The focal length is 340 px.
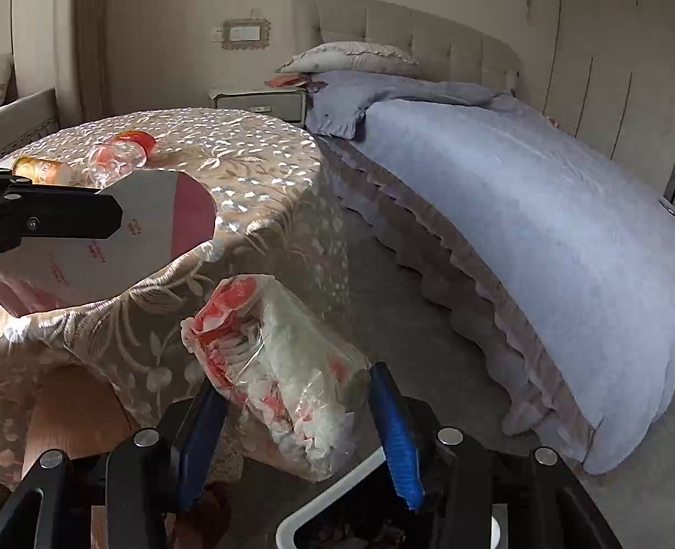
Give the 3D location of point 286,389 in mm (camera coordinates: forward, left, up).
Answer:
(88, 13, -31)

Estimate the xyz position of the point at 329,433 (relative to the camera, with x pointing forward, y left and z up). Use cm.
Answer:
(8.3, 0.1, -4.2)

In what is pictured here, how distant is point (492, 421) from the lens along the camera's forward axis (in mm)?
710

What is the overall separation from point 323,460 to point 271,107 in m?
1.757

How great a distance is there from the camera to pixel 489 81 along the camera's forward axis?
2130 millimetres

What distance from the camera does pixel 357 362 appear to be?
10.6 centimetres

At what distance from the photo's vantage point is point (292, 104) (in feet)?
5.219

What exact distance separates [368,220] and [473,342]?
653 millimetres

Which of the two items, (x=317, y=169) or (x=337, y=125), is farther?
(x=337, y=125)

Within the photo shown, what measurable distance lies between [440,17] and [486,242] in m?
2.021

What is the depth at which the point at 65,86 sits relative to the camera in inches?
33.55

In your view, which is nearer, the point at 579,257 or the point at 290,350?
the point at 290,350

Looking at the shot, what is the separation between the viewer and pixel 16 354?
0.137 metres

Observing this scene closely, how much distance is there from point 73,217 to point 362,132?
122.8 cm

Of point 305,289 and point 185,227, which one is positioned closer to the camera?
point 185,227

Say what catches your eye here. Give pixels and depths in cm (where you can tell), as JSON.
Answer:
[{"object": "crumpled clear bag", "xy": [293, 369]}, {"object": "flat pink-and-white pouch", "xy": [150, 237], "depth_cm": 12.8}, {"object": "white bin", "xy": [299, 529], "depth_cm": 29.2}]

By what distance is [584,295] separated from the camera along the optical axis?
50.0 centimetres

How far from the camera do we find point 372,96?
3.858ft
